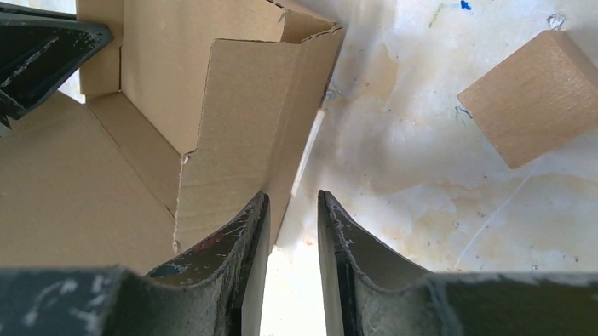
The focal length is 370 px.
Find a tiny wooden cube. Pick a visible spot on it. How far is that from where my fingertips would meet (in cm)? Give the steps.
Where the fingertips would meet: at (293, 198), depth ~ 14.9 cm
Tiny wooden cube: at (543, 98), depth ~ 8.4 cm
Forward = object depth - fingertip depth = 8.4 - 14.9 = -6.5 cm
Right of the fingertips ~ 5.9 cm
Down from the fingertips ~ -3.2 cm
Total distance = sqrt(forward**2 + right**2 + down**2) = sqrt((-6.5)**2 + 5.9**2 + (-3.2)**2) = 9.3 cm
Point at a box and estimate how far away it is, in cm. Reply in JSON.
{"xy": [71, 194], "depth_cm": 23.8}
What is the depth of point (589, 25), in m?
0.095
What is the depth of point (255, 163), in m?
0.145
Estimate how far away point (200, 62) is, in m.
0.218
